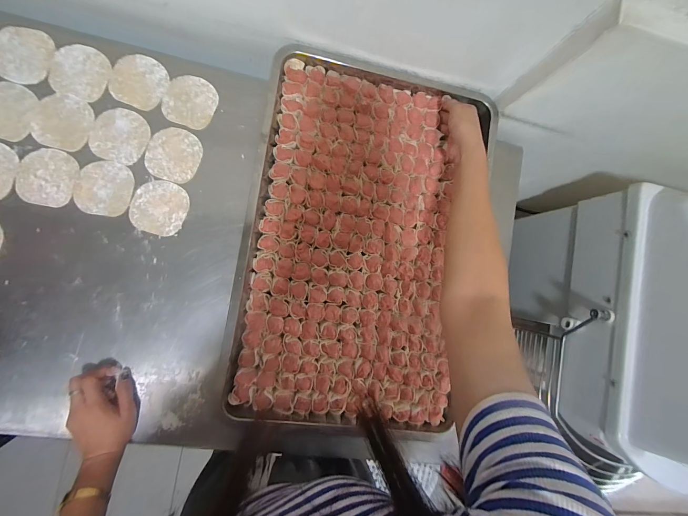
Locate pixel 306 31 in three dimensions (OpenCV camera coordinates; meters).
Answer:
(-0.057, -0.344, 0.462)

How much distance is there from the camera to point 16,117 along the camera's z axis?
0.45 m

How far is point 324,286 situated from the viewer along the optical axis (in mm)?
488

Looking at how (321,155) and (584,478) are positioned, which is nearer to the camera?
(584,478)

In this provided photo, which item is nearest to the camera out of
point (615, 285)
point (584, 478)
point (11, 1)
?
point (584, 478)

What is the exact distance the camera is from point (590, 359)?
0.58 m

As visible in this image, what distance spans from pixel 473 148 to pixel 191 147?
0.43 meters

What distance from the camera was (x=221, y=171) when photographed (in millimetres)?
498

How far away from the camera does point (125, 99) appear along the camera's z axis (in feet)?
1.57

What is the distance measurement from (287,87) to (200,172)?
19.7cm

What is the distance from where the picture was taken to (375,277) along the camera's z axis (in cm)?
50.2

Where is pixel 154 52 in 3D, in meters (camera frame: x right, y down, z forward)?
(-0.299, -0.324, 0.480)

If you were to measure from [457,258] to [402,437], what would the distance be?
327 mm

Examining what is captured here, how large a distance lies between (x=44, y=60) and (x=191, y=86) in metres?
0.21

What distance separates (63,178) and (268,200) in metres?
0.31

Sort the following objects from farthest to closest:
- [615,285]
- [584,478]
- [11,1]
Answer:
1. [615,285]
2. [11,1]
3. [584,478]

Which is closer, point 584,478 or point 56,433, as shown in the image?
point 584,478

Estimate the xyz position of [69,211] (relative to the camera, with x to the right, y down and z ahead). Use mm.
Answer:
(-416, -70, 460)

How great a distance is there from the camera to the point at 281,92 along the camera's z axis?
1.604 ft

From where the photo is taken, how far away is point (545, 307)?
696 millimetres

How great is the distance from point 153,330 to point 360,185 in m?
0.40

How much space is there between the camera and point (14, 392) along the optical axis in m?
0.44

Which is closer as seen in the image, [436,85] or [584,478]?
[584,478]
